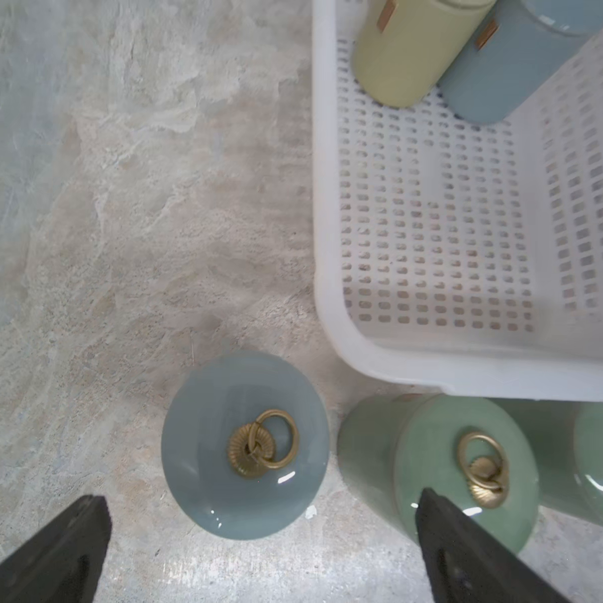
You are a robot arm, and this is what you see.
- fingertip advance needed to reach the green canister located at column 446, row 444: 56 millimetres
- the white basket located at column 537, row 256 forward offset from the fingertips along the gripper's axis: 217 millimetres
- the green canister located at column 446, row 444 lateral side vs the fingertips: right
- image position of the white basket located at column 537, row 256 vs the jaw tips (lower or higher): higher
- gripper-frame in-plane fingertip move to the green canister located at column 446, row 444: right 87 millimetres and down 38 millimetres
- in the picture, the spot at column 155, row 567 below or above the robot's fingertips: below
